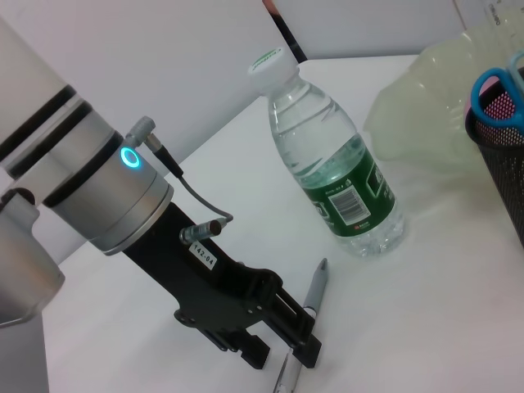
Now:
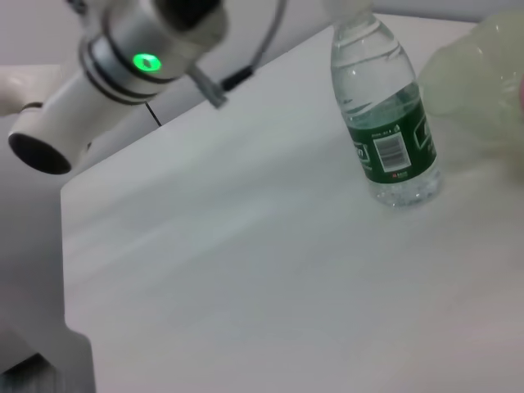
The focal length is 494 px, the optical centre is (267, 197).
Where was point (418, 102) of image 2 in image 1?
[365, 153]
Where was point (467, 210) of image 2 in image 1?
[436, 249]
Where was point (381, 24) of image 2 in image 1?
[311, 85]
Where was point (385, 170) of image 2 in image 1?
[346, 224]
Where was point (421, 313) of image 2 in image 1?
[407, 371]
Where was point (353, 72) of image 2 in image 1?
[294, 135]
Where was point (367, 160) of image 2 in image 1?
[327, 216]
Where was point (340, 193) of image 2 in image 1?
[312, 250]
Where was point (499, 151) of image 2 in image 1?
[457, 182]
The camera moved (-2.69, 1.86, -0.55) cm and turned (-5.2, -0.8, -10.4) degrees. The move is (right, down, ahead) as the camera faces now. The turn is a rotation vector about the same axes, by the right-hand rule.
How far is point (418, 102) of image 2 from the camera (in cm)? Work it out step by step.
In image 1: (365, 153)
Lens distortion: small
Without the rotation = (365, 153) rotated by (5.2, 0.8, 10.4) degrees = (384, 127)
Shift in x = 384 − 418 = -34 px
Pixels from centre = 384 − 267 = 117 px
Depth = (focal length × move right − pixels from centre × move ahead) / shift = (494 × (-2.69) − 117 × (-0.55)) / (-34) = (-1328.86 − (-64.35)) / (-34) = -1264.51 / (-34) = 37.2 cm
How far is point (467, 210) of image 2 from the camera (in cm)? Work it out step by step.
In image 1: (436, 249)
Lens distortion: small
Without the rotation = (436, 249) rotated by (5.2, 0.8, 10.4) degrees = (434, 234)
Shift in x = 434 − 467 = -33 px
Pixels from centre = 434 − 267 = 167 px
Depth = (focal length × move right − pixels from centre × move ahead) / shift = (494 × (-2.69) − 167 × (-0.55)) / (-33) = (-1328.86 − (-91.85)) / (-33) = -1237.01 / (-33) = 37.5 cm
